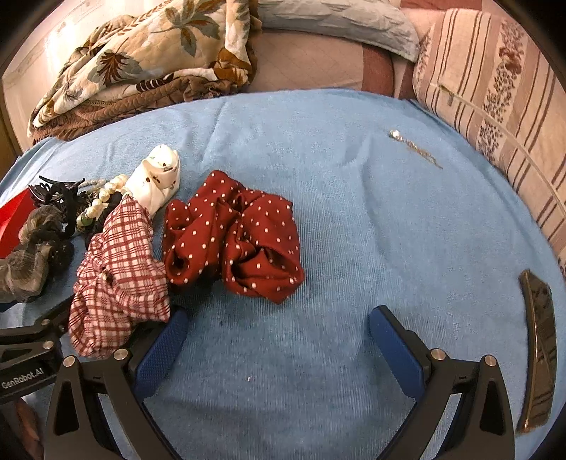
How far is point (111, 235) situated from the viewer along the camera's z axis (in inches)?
3.24

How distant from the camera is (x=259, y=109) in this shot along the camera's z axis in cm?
28.2

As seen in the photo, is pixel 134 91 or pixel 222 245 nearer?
pixel 222 245

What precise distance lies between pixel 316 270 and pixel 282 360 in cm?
5.4

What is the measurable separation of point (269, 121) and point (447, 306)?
0.909 ft

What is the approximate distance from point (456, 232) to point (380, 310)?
123mm

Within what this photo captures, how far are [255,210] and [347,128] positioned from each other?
0.692 ft

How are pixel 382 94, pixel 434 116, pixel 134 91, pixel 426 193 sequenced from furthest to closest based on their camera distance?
1. pixel 382 94
2. pixel 434 116
3. pixel 134 91
4. pixel 426 193

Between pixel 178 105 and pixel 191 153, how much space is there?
0.239 m

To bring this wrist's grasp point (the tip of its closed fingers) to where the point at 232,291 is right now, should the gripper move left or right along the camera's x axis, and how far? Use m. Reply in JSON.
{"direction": "left", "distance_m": 0.022}

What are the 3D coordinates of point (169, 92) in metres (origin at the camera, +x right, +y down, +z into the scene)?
(-0.227, -0.316, 0.328)

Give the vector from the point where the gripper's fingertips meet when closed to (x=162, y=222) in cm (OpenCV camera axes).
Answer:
(-8.9, -5.3, 1.7)

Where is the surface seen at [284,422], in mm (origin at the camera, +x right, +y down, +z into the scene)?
(3, 82, 75)

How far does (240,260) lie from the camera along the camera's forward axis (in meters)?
0.097

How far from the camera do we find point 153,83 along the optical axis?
29.9cm

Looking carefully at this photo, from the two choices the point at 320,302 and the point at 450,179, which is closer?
the point at 320,302

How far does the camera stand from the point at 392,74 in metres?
0.364

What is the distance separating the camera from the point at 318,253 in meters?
0.132

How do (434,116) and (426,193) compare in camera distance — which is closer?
(426,193)

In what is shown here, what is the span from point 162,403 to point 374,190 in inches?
8.31

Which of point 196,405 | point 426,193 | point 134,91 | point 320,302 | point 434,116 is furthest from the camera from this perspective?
point 434,116

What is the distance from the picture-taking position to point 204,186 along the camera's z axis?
0.122 m

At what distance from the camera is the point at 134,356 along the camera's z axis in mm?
61

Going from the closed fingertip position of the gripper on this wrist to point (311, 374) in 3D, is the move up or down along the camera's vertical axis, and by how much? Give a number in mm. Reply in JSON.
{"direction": "down", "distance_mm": 26}

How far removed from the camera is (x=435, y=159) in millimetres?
217

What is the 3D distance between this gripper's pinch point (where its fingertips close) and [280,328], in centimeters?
2.5

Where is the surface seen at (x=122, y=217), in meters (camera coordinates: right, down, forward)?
(-0.077, -0.013, 0.086)
